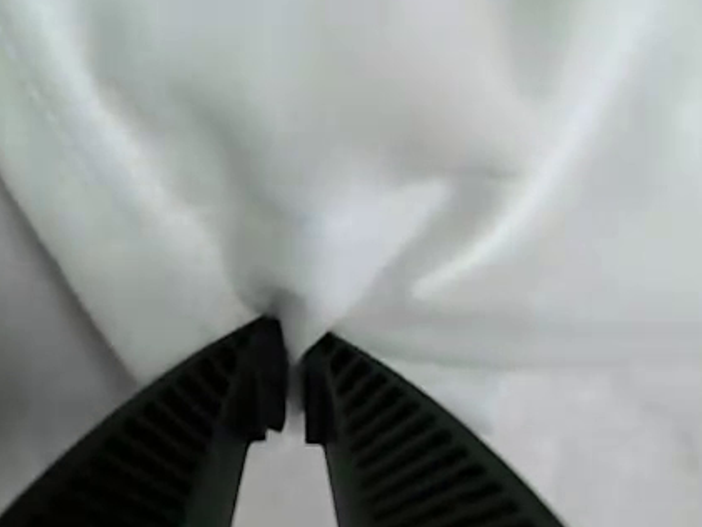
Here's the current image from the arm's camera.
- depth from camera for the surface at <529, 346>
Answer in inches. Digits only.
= 4.7
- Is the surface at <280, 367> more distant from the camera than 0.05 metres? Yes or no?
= Yes
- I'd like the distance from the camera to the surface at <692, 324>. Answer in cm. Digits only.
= 12.3
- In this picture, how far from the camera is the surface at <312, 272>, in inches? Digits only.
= 5.2
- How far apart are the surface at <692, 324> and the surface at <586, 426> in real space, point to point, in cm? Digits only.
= 2.4
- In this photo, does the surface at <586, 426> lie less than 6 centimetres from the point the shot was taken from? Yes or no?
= No
